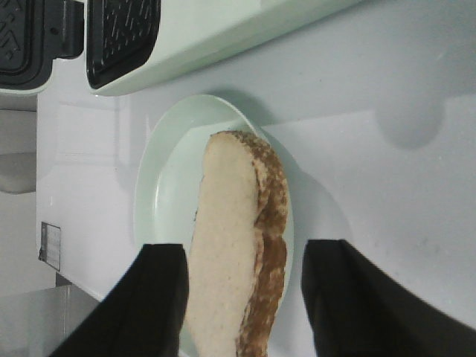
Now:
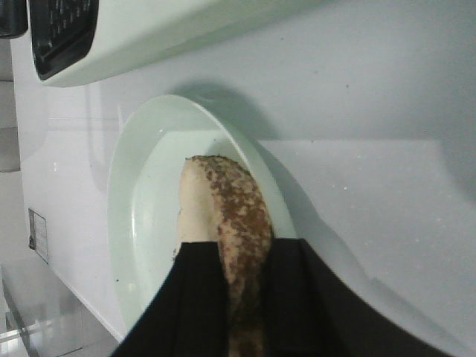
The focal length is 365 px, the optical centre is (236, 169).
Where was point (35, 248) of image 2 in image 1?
[45, 259]
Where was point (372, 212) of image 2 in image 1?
[338, 161]
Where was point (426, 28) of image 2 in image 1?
[366, 43]
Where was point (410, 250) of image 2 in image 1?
[361, 181]
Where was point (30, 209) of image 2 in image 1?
[43, 222]
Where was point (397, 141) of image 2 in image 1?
[352, 113]
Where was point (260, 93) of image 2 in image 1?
[263, 92]
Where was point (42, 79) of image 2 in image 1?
[94, 88]
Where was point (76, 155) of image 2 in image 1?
[100, 163]
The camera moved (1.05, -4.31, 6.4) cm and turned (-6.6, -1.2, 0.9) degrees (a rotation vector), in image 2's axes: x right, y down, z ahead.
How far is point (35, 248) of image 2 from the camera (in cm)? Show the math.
Same point in image 1: (45, 259)
Lens distortion: small
Corrected for the turn = (45, 259) rotated by (6.6, 1.2, -0.9) degrees = (60, 218)
Parallax in y = 218 - 248 = -30 px
Pixels from centre = 218 - 169 = 49 px
Depth = (focal length · move down - pixels from centre · move ahead) / parallax = (365 · (-4.31) - 49 · 6.4) / (-30) = (-1573.15 - 313.6) / (-30) = -1886.75 / (-30) = 62.9 cm
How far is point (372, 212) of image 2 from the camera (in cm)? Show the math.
Same point in image 1: (338, 161)
Lens distortion: small
Corrected for the turn = (338, 161) rotated by (6.6, 1.2, -0.9) degrees = (347, 117)
Parallax in y = 117 - 212 = -95 px
Pixels from centre = 117 - 169 = -52 px
Depth = (focal length · move down - pixels from centre · move ahead) / parallax = (365 · (-4.31) - (-52) · 6.4) / (-95) = (-1573.15 - (-332.8)) / (-95) = -1240.35 / (-95) = 13.1 cm
